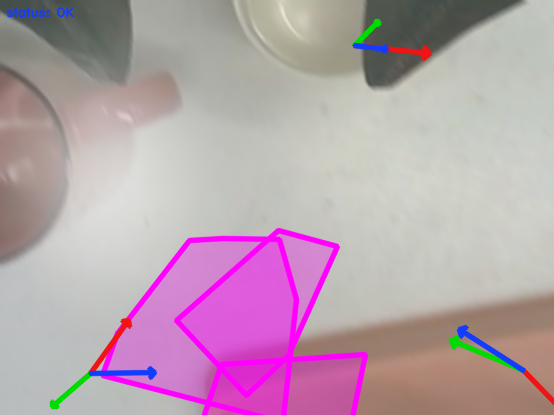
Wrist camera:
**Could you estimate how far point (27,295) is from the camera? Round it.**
~16 in

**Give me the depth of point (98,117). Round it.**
~11 in

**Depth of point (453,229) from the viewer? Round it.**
~16 in

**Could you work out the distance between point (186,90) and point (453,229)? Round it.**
~6 in

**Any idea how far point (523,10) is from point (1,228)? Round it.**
~11 in

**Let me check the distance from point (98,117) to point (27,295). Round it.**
~7 in

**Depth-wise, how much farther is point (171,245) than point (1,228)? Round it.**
~3 in

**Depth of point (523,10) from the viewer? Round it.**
~15 in

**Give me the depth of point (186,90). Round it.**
~16 in

